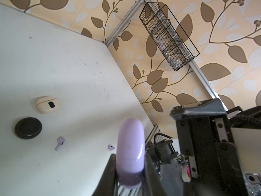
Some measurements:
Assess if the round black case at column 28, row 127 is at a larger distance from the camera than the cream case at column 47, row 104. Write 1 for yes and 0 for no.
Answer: 0
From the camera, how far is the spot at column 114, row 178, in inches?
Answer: Approximately 2.8 inches.
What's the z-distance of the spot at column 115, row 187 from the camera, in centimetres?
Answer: Looks like 7.3 centimetres.
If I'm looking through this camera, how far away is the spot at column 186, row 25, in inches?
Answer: Approximately 25.8 inches.
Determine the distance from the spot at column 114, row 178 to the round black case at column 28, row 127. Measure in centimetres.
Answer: approx 29.0 centimetres
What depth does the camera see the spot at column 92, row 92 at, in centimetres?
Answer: Looks like 49.1 centimetres.
